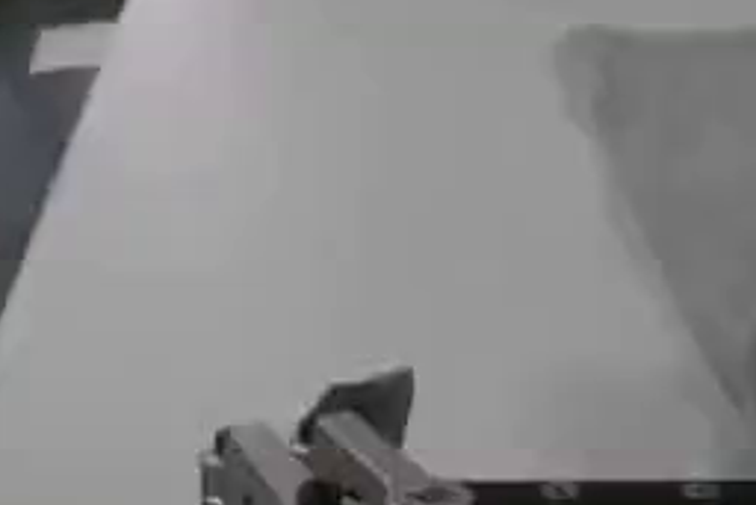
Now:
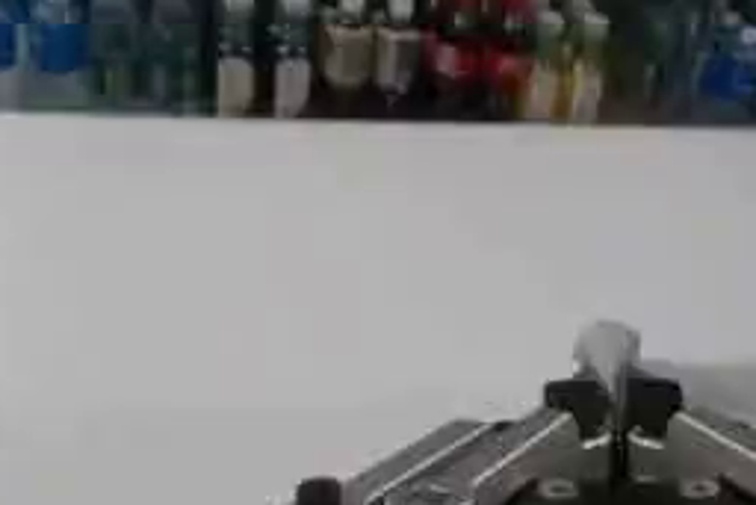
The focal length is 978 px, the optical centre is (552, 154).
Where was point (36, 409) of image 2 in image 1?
[403, 70]
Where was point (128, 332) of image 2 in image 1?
[453, 27]
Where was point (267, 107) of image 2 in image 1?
out of view
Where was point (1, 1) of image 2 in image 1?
out of view
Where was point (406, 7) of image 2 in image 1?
out of view
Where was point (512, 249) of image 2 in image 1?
out of view
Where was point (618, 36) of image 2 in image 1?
out of view
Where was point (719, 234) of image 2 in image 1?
out of view
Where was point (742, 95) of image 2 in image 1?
out of view
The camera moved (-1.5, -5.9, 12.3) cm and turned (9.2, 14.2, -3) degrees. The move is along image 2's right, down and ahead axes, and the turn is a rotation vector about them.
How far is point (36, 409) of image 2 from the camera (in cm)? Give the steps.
Same point in image 1: (403, 70)
Lens distortion: small
Corrected for the turn = (403, 70) rotated by (-9.2, -14.2, 3) degrees = (141, 213)
Shift in y = 213 - 409 = -196 px
Pixels from centre = 213 - 154 = 59 px
Depth = (focal length * move down - pixels from centre * move ahead) / shift = (978 * (-5.9) - 59 * 12.3) / (-196) = (-5770.2 - 725.7) / (-196) = -6495.9 / (-196) = 33.1 cm
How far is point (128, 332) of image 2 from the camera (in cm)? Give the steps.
Same point in image 1: (453, 27)
Lens distortion: small
Corrected for the turn = (453, 27) rotated by (-9.2, -14.2, 3) degrees = (201, 171)
Shift in y = 171 - 332 = -161 px
Pixels from centre = 171 - 154 = 17 px
Depth = (focal length * move down - pixels from centre * move ahead) / shift = (978 * (-5.9) - 17 * 12.3) / (-161) = (-5770.2 - 209.1) / (-161) = -5979.3 / (-161) = 37.1 cm
